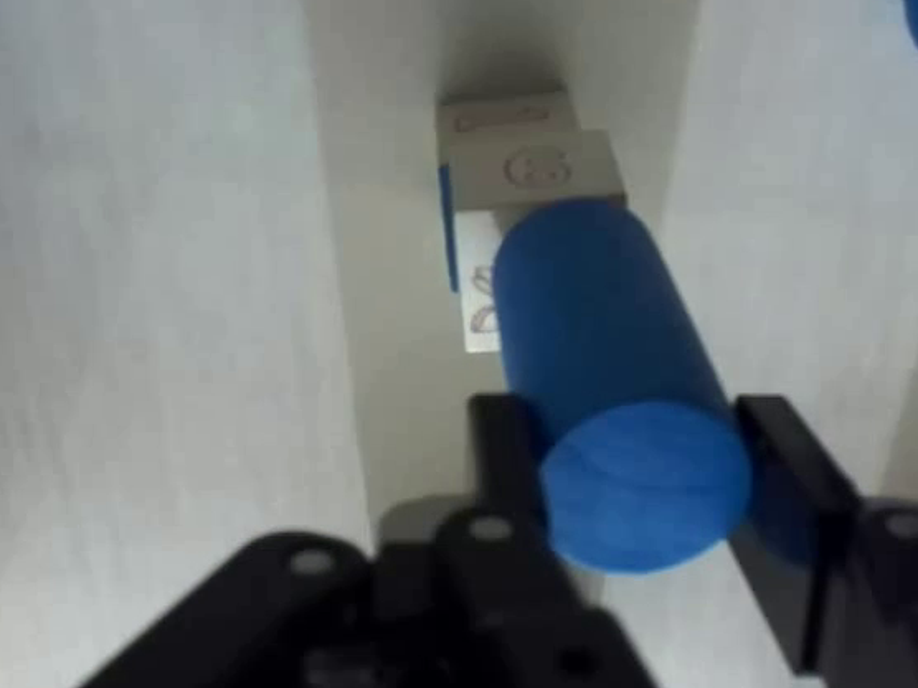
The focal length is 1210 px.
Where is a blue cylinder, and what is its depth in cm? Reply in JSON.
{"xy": [613, 380], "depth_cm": 15.8}
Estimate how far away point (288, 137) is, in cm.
26.3
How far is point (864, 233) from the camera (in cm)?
27.5
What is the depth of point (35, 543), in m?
0.327
